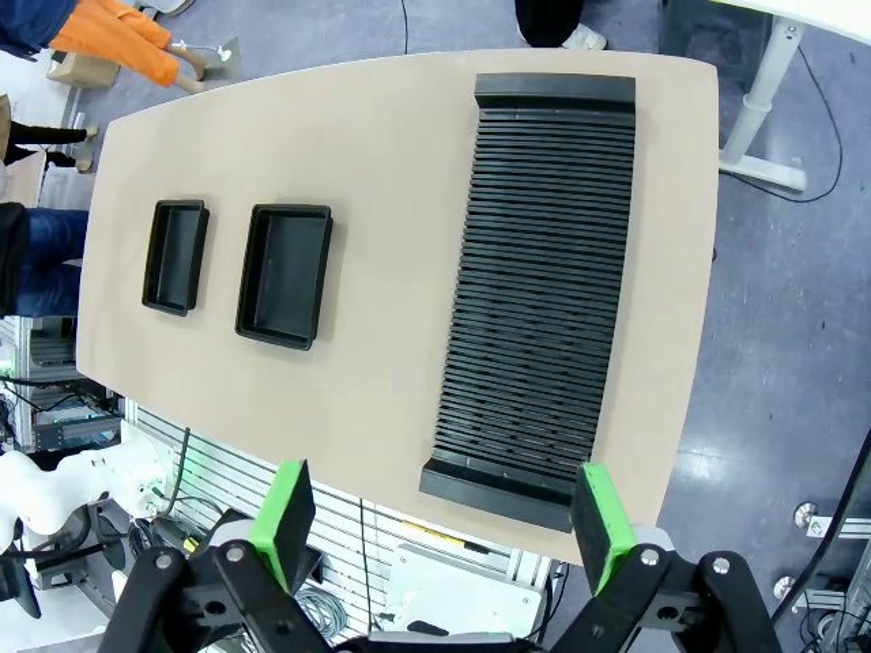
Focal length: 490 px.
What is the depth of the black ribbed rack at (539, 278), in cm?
53.6
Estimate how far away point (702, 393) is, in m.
1.23
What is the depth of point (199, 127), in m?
0.74
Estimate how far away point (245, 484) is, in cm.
89.5
